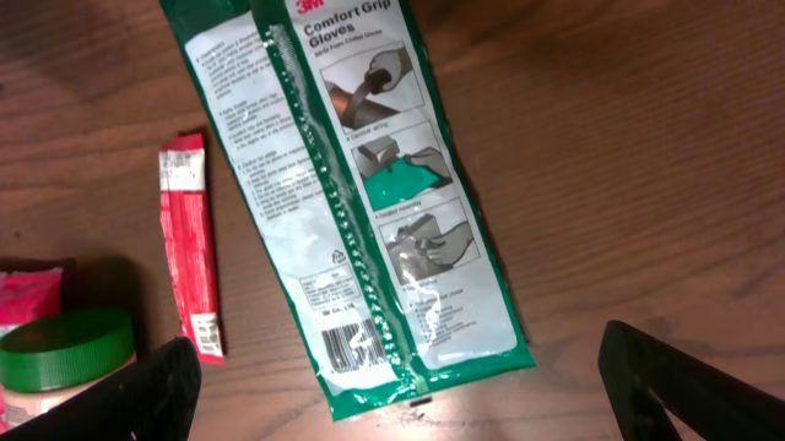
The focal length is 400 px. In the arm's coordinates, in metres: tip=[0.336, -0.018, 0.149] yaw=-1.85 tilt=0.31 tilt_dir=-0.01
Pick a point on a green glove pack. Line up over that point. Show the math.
Green glove pack: pixel (309, 69)
Going straight down, the gripper lands at: (410, 246)
Offset right in the image ≈ -0.058 m
Offset up in the image ≈ 0.101 m
Image right, in the arm's axes = (cos(yaw), sin(yaw)) = (cos(-1.85), sin(-1.85)) = (-0.276, -0.961)
Image up, in the arm's axes = (-sin(yaw), cos(yaw)) = (0.961, -0.276)
Move = offset right × image right + offset up × image up = -0.058 × (-0.276, -0.961) + 0.101 × (0.961, -0.276) = (0.113, 0.028) m
Target = tip + move = (0.336, -0.018) + (0.113, 0.028) = (0.449, 0.010) m
Distance to move = √(0.113² + 0.028²) = 0.116 m
Lined up already (within 0.02 m)? 0.116 ≥ 0.02, so no
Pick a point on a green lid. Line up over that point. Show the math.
Green lid: pixel (61, 350)
Going straight down, the gripper lands at: (410, 246)
Offset right in the image ≈ -0.196 m
Offset up in the image ≈ -0.059 m
Image right, in the arm's axes = (cos(yaw), sin(yaw)) = (cos(-1.85), sin(-1.85)) = (-0.276, -0.961)
Image up, in the arm's axes = (-sin(yaw), cos(yaw)) = (0.961, -0.276)
Move = offset right × image right + offset up × image up = -0.196 × (-0.276, -0.961) + (-0.059) × (0.961, -0.276) = (-0.003, 0.205) m
Target = tip + move = (0.336, -0.018) + (-0.003, 0.205) = (0.333, 0.187) m
Distance to move = √((-0.003)² + 0.205²) = 0.205 m
Lined up already (within 0.02 m)? 0.205 ≥ 0.02, so no
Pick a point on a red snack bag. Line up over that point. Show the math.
Red snack bag: pixel (180, 157)
Going straight down, the gripper lands at: (410, 246)
Offset right in the image ≈ -0.143 m
Offset up in the image ≈ 0.052 m
Image right, in the arm's axes = (cos(yaw), sin(yaw)) = (cos(-1.85), sin(-1.85)) = (-0.276, -0.961)
Image up, in the arm's axes = (-sin(yaw), cos(yaw)) = (0.961, -0.276)
Move = offset right × image right + offset up × image up = -0.143 × (-0.276, -0.961) + 0.052 × (0.961, -0.276) = (0.089, 0.123) m
Target = tip + move = (0.336, -0.018) + (0.089, 0.123) = (0.425, 0.105) m
Distance to move = √(0.089² + 0.123²) = 0.152 m
Lined up already (within 0.02 m)? 0.152 ≥ 0.02, so no
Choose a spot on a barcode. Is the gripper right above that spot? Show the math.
Barcode: pixel (352, 342)
Going straight down, the gripper lands at: (410, 246)
Offset right in the image ≈ -0.036 m
Offset up in the image ≈ -0.064 m
Image right, in the arm's axes = (cos(yaw), sin(yaw)) = (cos(-1.85), sin(-1.85)) = (-0.276, -0.961)
Image up, in the arm's axes = (-sin(yaw), cos(yaw)) = (0.961, -0.276)
Move = offset right × image right + offset up × image up = -0.036 × (-0.276, -0.961) + (-0.064) × (0.961, -0.276) = (-0.052, 0.052) m
Target = tip + move = (0.336, -0.018) + (-0.052, 0.052) = (0.284, 0.034) m
Distance to move = √((-0.052)² + 0.052²) = 0.074 m
Lined up (within 0.02 m)? 0.074 ≥ 0.02, so no
